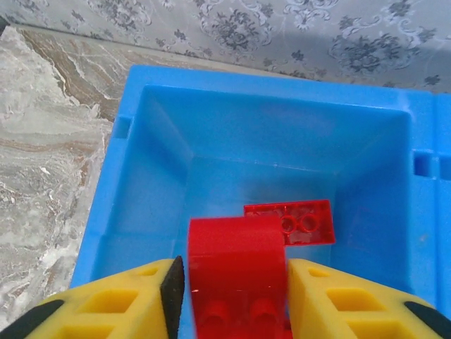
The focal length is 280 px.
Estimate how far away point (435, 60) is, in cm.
21.3
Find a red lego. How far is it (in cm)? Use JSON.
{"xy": [307, 225], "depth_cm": 20.2}
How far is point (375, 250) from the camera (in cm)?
14.3
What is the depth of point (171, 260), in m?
0.086
